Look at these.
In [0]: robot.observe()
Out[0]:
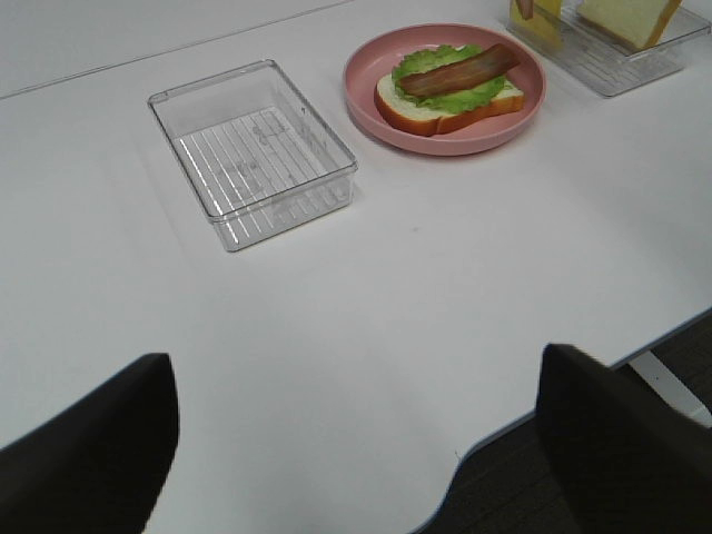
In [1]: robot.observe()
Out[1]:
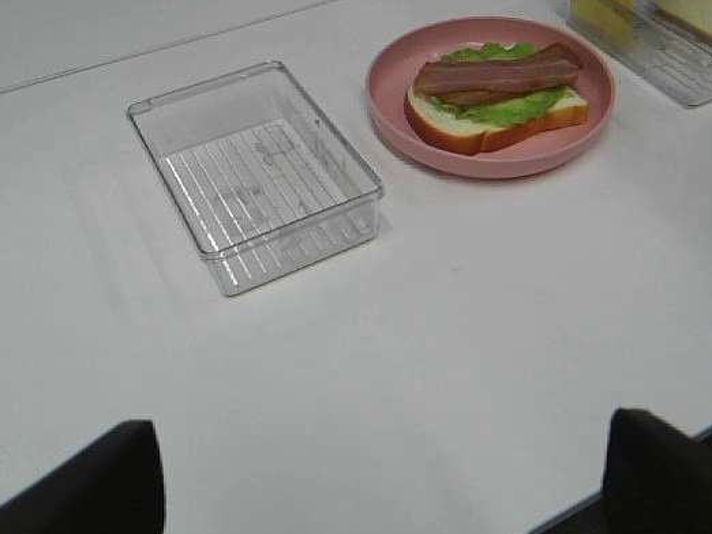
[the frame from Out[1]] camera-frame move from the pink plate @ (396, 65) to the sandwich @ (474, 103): 0.062 metres to the right, 0.052 metres down and 0.067 metres back
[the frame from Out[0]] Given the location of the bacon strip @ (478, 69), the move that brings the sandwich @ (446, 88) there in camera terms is 0.034 metres to the right, 0.021 metres up and 0.009 metres forward.
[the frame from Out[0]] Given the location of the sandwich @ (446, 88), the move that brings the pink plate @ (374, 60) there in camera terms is 0.070 metres to the right, 0.052 metres down and 0.073 metres back.
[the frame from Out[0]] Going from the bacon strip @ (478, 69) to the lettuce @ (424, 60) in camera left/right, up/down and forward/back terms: 0.051 metres to the left, 0.021 metres up and 0.037 metres forward.
